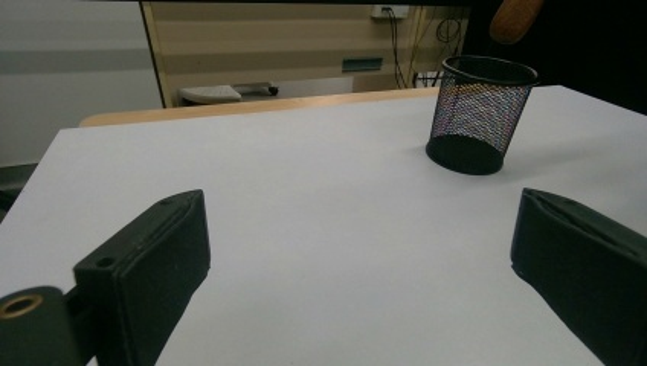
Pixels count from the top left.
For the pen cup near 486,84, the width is 3.0 in.
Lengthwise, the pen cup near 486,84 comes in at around 4.9 in.
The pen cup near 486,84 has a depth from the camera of 11.4 in.
